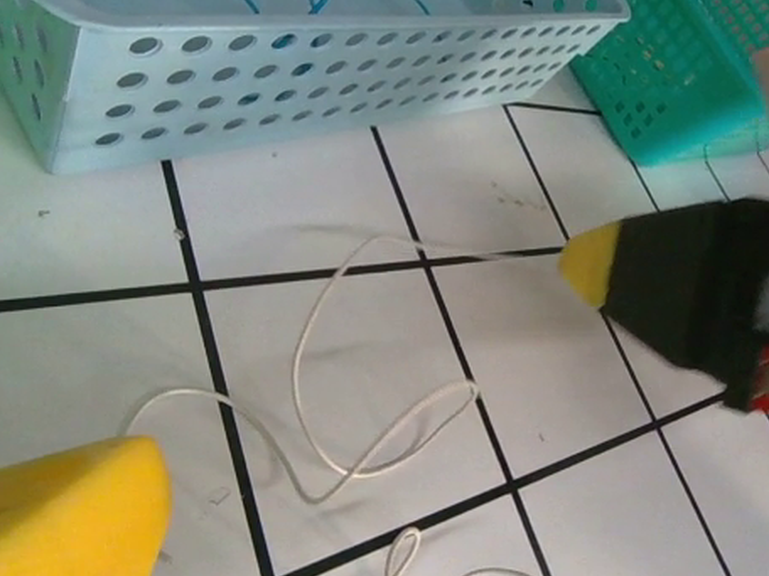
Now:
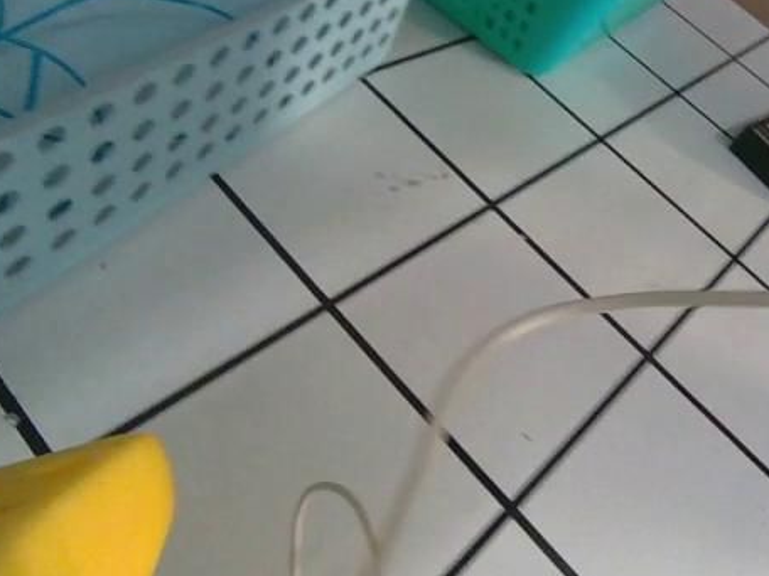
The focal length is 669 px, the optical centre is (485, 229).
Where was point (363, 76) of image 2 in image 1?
[505, 104]
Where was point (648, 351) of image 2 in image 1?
[658, 420]
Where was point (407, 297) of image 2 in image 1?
[485, 286]
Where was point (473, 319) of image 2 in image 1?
[529, 327]
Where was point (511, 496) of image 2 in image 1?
[515, 475]
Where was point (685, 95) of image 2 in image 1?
hidden
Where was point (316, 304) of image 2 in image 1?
[416, 258]
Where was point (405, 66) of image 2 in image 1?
[539, 112]
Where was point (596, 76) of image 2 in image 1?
[684, 187]
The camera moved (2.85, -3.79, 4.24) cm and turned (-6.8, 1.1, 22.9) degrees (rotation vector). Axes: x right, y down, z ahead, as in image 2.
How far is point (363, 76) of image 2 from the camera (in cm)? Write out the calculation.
Match in image 1: (505, 104)
Lens distortion: small
With the camera's turn undone = (505, 104) rotated by (6.8, -1.1, -22.9) degrees = (425, 26)
Disparity in x = 425 - 363 = 62 px
Pixels from centre = 425 - 485 = -60 px
Depth = (focal length × move right - pixels from centre × move ahead) / disparity = (669 × 2.85 - (-60) × 4.24) / 62 = (1906.65 - (-254.4)) / 62 = 2161.05 / 62 = 34.9 cm
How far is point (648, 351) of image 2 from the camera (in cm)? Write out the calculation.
Match in image 1: (658, 420)
Lens distortion: small
With the camera's turn undone = (658, 420) rotated by (6.8, -1.1, -22.9) degrees = (685, 261)
Disparity in y = 261 - 351 = -90 px
Pixels from centre = 261 - 229 = 32 px
Depth = (focal length × move down - pixels from centre × move ahead) / disparity = (669 × (-3.79) - 32 × 4.24) / (-90) = (-2535.51 - 135.68) / (-90) = -2671.19 / (-90) = 29.7 cm
